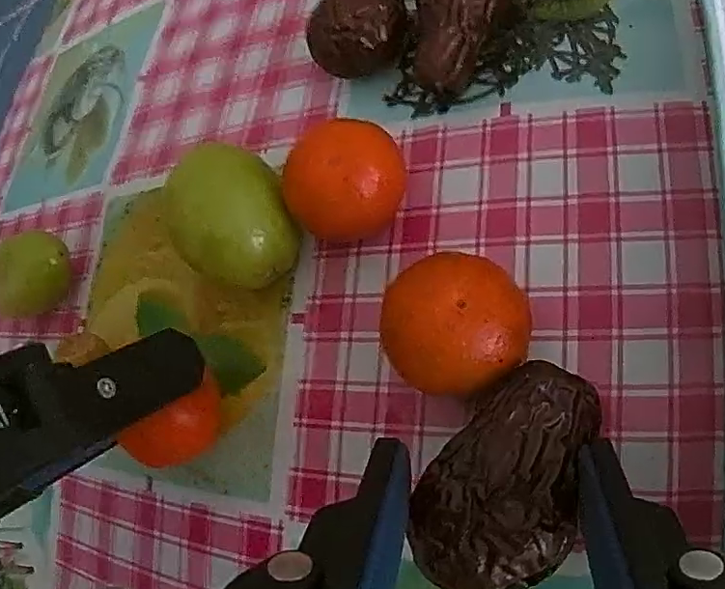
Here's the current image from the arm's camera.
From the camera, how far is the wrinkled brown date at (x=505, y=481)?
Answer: 118 mm
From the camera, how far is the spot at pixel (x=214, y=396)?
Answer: 175 mm
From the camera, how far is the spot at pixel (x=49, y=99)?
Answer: 330 mm
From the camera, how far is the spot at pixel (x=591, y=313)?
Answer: 145 mm
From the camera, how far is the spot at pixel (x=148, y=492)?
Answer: 199 mm
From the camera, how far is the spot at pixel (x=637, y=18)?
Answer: 162 mm
